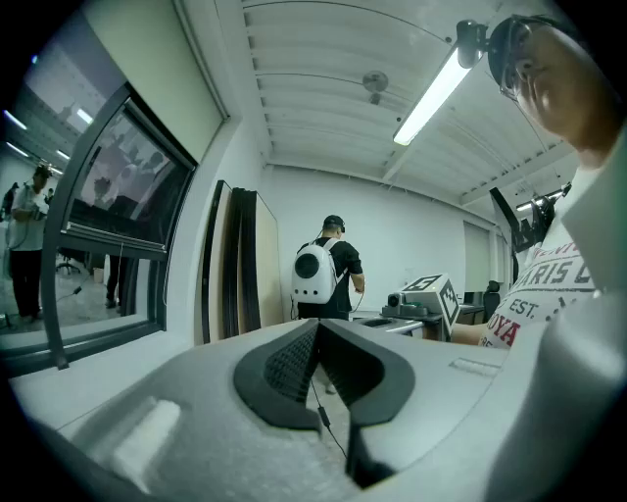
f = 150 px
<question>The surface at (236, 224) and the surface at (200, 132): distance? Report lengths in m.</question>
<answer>0.928 meters</answer>
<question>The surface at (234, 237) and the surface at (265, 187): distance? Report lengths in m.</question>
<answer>1.327 meters</answer>
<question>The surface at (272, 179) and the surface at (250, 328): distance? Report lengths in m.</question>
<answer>2.150 meters</answer>
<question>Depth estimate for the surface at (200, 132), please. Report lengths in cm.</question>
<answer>90.9 centimeters</answer>
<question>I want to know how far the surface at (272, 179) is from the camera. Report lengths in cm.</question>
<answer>224.6 centimeters</answer>
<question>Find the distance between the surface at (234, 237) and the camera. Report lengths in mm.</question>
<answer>1175 millimeters</answer>
